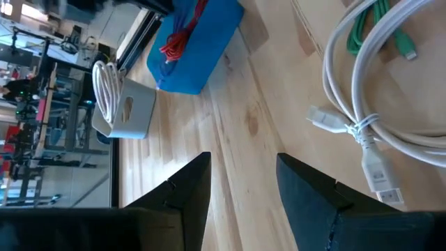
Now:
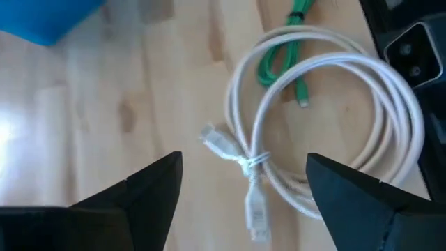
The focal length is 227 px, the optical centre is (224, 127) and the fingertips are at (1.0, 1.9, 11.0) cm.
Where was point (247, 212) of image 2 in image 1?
[367, 176]
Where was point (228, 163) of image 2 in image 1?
[341, 136]
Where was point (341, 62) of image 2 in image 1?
out of view
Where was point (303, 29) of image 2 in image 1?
out of view
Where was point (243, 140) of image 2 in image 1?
[346, 111]
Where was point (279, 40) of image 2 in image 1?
[363, 5]
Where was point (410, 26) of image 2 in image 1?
out of view
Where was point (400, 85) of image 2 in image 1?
out of view
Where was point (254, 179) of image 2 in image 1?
[365, 142]
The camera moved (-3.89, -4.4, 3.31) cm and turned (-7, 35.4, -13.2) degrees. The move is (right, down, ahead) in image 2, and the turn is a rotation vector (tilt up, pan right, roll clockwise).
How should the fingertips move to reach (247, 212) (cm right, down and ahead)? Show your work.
Same point in image 1: (367, 176)
Lens distortion: small
Corrected for the turn = (367, 176) rotated by (7, -35.4, 13.2) degrees = (202, 153)
Disparity in y = 153 - 212 = -59 px
Pixels from centre = 153 - 127 = 26 px
Depth = (focal length * move down - pixels from centre * move ahead) / disparity = (227 * (-4.4) - 26 * 3.31) / (-59) = (-998.8 - 86.06) / (-59) = -1084.86 / (-59) = 18.4 cm
Right of the camera = (x - centre x) * depth / focal length = (247 - 224) * 18.4 / 227 = 1.9 cm
Down from the camera = (y - centre y) * depth / focal length = (212 - 127) * 18.4 / 227 = 6.9 cm
Offset = (right, down, depth) - fingertips = (1.9, 6.9, 18.4) - (1.0, 1.9, 11.0) = (0.9, 5.0, 7.4) cm
Between the fingers? no
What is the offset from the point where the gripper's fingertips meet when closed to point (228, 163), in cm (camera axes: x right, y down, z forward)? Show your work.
Same point in image 1: (341, 136)
Lens distortion: small
Corrected for the turn = (341, 136) rotated by (7, -35.4, 13.2) degrees = (191, 116)
Disparity in y = 116 - 163 = -47 px
Pixels from centre = 116 - 127 = -11 px
Depth = (focal length * move down - pixels from centre * move ahead) / disparity = (227 * (-4.4) - (-11) * 3.31) / (-47) = (-998.8 - (-36.41)) / (-47) = -962.39 / (-47) = 20.5 cm
Right of the camera = (x - centre x) * depth / focal length = (228 - 224) * 20.5 / 227 = 0.4 cm
Down from the camera = (y - centre y) * depth / focal length = (163 - 127) * 20.5 / 227 = 3.3 cm
Offset = (right, down, depth) - fingertips = (0.4, 3.3, 20.5) - (1.0, 1.9, 11.0) = (-0.6, 1.4, 9.5) cm
Between the fingers? no
